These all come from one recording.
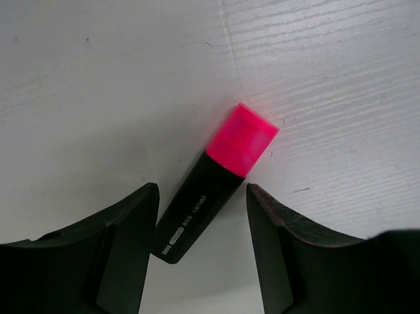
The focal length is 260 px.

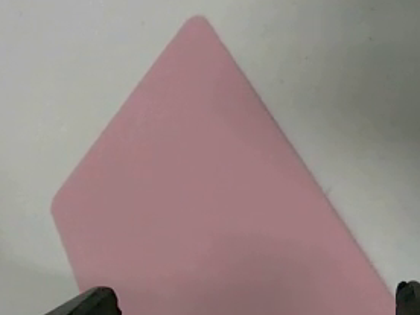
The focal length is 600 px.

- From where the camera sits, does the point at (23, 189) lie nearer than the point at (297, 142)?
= Nope
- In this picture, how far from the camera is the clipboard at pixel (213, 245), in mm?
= 393
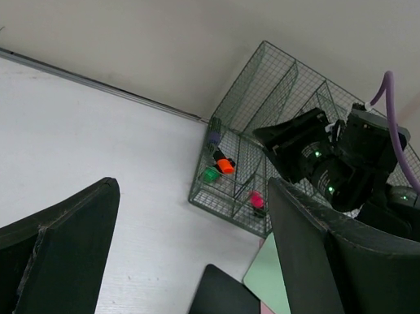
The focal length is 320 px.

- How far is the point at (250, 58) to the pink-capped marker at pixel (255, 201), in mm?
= 344
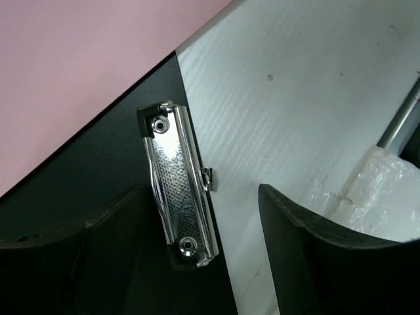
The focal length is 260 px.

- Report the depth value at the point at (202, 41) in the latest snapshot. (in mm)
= 149
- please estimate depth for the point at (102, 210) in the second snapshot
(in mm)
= 486
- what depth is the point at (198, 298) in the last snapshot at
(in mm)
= 152
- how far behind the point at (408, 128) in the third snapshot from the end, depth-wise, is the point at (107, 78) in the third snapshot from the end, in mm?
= 207
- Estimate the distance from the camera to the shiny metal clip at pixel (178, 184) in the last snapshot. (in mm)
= 150
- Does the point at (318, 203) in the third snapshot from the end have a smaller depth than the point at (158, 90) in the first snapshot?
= Nope
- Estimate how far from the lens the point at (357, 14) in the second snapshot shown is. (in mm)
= 351
